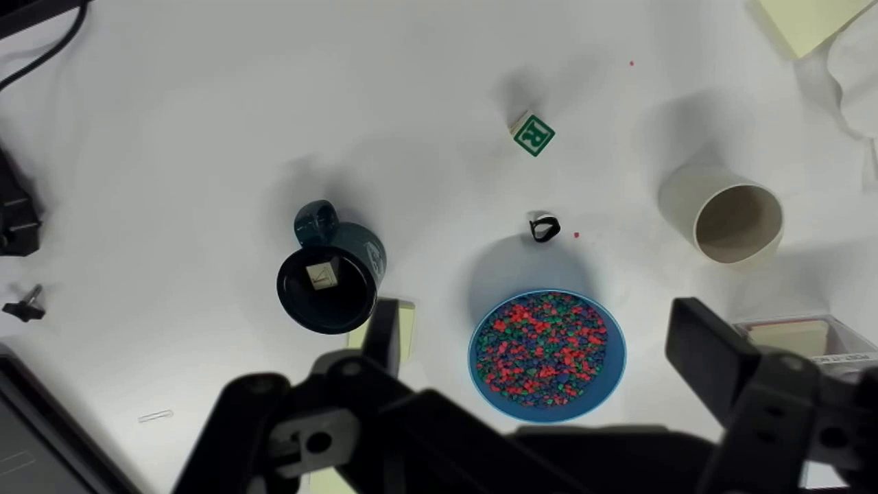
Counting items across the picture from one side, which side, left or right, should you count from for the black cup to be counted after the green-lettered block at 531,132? right
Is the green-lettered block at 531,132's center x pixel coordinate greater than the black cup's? yes
